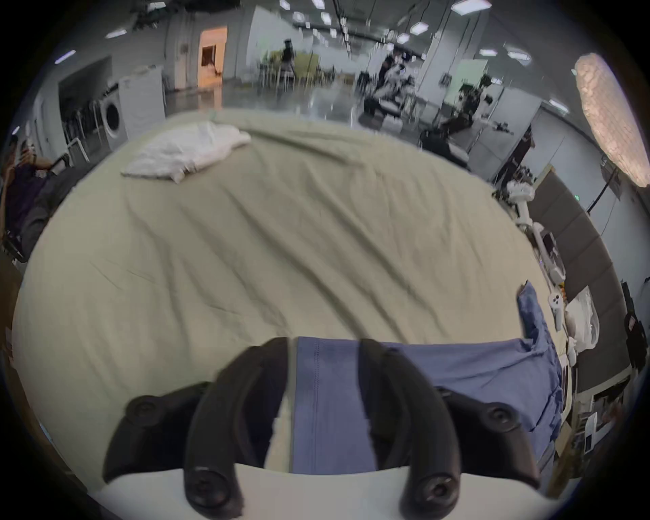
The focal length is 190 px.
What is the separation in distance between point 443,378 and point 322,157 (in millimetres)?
425

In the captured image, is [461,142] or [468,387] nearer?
[468,387]

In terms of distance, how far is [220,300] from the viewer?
6.52 inches

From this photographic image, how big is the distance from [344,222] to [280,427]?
0.247 metres

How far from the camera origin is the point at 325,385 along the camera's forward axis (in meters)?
0.144

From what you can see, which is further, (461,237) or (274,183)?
(461,237)

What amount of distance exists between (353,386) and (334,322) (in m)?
0.064

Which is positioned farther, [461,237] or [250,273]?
[461,237]

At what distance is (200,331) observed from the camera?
0.475ft

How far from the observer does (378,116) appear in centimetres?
269.6

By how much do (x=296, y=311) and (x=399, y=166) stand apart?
17.74 inches

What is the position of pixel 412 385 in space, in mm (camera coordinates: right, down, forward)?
(34, 49, 60)

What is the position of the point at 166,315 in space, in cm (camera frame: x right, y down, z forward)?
(-15.8, 5.4, 14.2)

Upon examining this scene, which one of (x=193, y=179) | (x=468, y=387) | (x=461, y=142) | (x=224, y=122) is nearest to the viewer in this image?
(x=468, y=387)

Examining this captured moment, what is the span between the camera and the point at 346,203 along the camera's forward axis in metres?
0.287

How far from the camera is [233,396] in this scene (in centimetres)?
5.2

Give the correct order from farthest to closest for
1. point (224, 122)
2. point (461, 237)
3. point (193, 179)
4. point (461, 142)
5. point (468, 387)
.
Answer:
1. point (461, 142)
2. point (224, 122)
3. point (461, 237)
4. point (193, 179)
5. point (468, 387)

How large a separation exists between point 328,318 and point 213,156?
35.2cm

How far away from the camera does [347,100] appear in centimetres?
336.2

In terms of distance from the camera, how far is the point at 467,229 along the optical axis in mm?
348

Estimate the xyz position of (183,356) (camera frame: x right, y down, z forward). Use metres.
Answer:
(-0.127, 0.086, 0.128)

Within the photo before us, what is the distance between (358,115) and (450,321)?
353.8cm

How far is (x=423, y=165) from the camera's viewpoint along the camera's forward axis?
506 millimetres
